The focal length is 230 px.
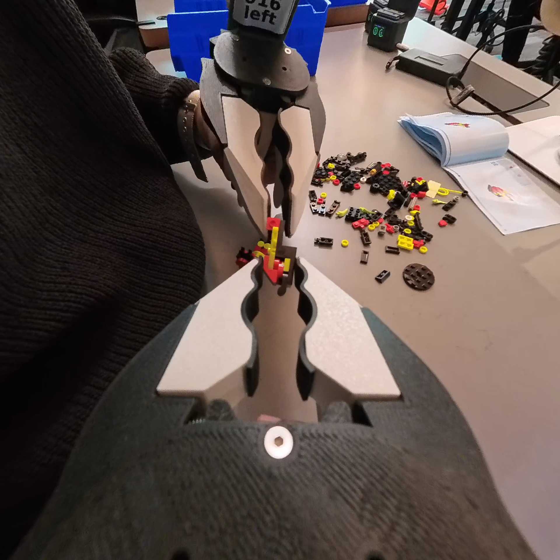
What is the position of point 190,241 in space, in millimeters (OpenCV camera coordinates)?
(-87, -37, 228)

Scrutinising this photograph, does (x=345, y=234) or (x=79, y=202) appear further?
(x=345, y=234)

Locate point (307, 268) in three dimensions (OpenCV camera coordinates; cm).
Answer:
(1.4, -0.6, 11.9)

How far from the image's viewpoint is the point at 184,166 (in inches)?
13.99

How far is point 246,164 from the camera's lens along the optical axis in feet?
0.501

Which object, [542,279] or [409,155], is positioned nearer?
[542,279]

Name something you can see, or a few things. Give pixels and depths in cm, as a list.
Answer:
- instruction booklet (472, 142): 33.6 cm
- lego build (274, 257): 14.2 cm

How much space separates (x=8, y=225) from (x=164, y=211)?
11.0 centimetres

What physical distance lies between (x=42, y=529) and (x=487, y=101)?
697 millimetres

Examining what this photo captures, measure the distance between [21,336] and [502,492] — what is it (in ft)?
1.060

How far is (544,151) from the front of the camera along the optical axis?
355 millimetres

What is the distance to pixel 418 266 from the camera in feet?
0.851

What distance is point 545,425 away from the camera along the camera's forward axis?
18.7cm

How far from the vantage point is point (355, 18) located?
2.158ft

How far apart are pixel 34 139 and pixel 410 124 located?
47.3 cm

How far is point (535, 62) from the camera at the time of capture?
156.3cm

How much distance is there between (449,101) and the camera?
17.34 inches
